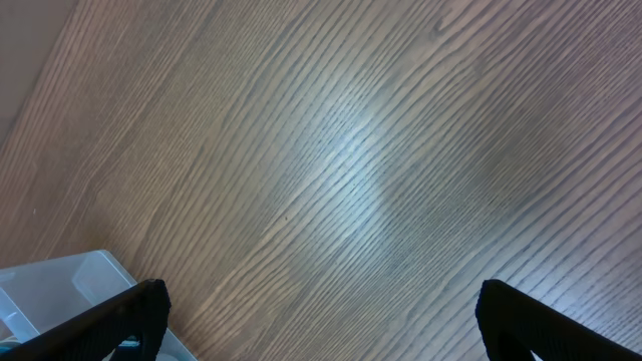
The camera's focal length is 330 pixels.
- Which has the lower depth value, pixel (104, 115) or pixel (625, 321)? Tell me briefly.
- Pixel (625, 321), it seems.
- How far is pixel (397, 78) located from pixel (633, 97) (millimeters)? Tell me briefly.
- About 189 millimetres apart.
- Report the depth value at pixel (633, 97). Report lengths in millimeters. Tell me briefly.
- 262 millimetres, roughly.
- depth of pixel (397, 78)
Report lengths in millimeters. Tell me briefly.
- Close to 311 millimetres.
